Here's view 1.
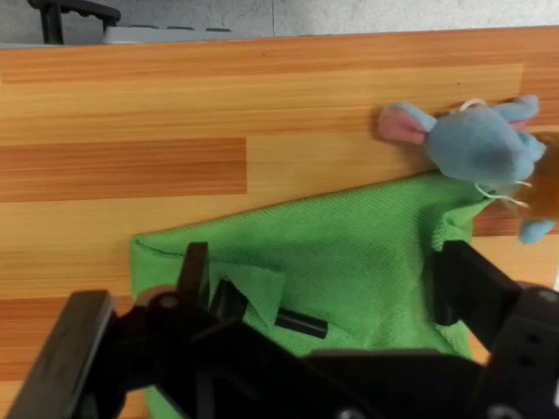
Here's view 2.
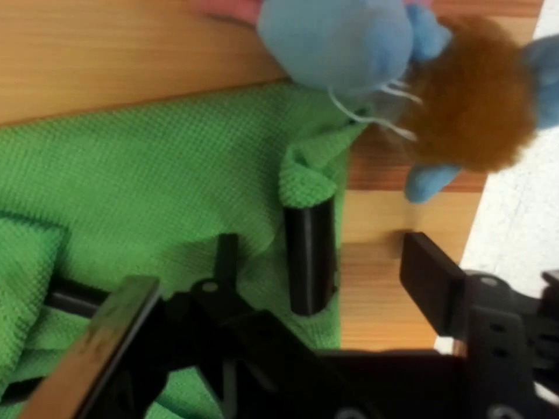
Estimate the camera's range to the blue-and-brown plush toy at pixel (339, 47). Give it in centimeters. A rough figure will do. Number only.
11
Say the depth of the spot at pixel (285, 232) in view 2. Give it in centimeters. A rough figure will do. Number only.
15
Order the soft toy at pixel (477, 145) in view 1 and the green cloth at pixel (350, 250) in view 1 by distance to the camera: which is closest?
soft toy
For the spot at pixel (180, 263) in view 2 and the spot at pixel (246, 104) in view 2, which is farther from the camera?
spot at pixel (180, 263) in view 2
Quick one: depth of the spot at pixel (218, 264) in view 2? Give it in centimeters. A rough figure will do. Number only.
14
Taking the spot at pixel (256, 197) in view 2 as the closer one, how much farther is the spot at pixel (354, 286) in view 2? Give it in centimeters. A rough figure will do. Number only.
3
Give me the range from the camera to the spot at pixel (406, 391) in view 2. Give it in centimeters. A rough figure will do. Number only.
9
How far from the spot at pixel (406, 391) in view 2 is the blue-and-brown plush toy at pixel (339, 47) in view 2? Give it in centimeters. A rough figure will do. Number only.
8
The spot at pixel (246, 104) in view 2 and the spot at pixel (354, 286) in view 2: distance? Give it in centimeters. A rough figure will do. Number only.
9
